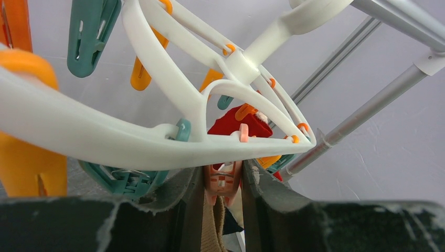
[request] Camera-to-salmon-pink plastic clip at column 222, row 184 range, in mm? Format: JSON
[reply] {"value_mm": 129}
